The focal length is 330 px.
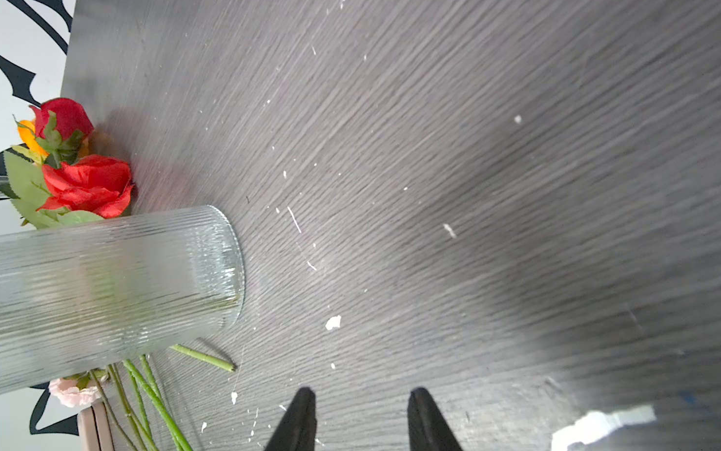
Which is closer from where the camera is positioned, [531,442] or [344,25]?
[531,442]

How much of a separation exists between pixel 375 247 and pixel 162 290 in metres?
0.13

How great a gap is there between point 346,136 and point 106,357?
0.17 metres

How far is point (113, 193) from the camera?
0.34 metres

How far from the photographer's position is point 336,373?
17.3 cm

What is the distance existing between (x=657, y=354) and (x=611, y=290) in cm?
1.8

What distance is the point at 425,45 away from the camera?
0.389ft

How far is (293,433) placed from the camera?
77 mm

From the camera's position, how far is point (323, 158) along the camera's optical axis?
0.528ft

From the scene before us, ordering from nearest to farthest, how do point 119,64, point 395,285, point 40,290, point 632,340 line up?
point 632,340 < point 395,285 < point 40,290 < point 119,64

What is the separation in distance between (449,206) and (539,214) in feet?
0.10

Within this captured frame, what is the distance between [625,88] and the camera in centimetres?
8.3

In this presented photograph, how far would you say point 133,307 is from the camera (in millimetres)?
185

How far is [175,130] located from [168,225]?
10.2 cm

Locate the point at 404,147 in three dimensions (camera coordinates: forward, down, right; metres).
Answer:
(0.130, -0.029, 0.017)

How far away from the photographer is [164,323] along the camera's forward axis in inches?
7.73

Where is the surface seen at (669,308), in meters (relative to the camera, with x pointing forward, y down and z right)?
(0.083, 0.020, 0.080)

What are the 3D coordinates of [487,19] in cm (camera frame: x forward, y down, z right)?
(10.3, -6.2, 4.1)

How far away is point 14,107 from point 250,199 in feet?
2.15

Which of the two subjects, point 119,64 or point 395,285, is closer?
point 395,285

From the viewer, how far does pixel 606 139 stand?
0.286 feet

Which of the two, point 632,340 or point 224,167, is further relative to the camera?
point 224,167

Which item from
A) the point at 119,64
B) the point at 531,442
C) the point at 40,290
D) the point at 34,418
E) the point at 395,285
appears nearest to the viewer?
the point at 531,442
